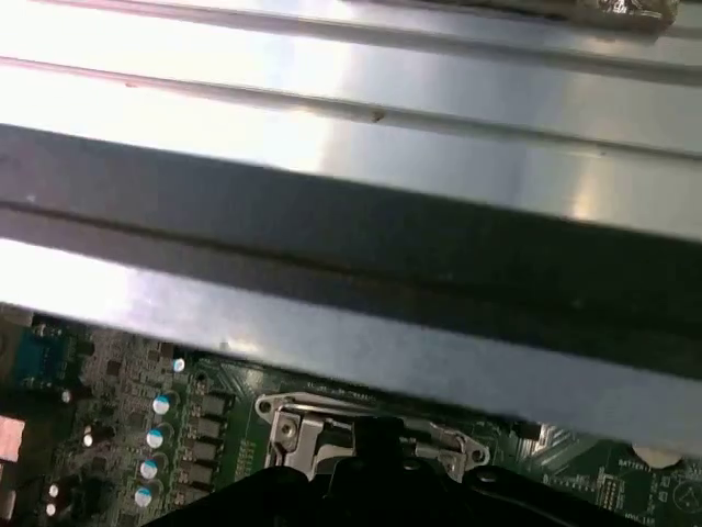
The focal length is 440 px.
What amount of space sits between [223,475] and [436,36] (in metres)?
0.24

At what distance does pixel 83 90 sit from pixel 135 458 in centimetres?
18.9

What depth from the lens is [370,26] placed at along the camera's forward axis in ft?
0.72

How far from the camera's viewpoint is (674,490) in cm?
17.7

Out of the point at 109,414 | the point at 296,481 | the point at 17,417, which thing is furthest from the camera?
the point at 109,414

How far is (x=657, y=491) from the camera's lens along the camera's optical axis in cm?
17.8

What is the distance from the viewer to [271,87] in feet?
0.73

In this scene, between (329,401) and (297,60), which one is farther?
(297,60)

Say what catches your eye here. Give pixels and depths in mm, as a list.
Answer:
- case wall [351, 144]: 222 mm

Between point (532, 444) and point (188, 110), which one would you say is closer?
point (532, 444)

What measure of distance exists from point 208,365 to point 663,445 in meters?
0.20

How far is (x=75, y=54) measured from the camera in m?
0.23

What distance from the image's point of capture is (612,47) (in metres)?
0.21

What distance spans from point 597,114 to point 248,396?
21.5cm

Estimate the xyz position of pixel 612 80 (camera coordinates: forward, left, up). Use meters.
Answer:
(0.210, -0.129, 0.093)

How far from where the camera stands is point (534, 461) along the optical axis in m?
0.18

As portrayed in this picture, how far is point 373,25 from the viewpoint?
22.1 cm

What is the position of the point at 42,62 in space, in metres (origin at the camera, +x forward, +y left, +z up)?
(0.229, 0.163, 0.111)
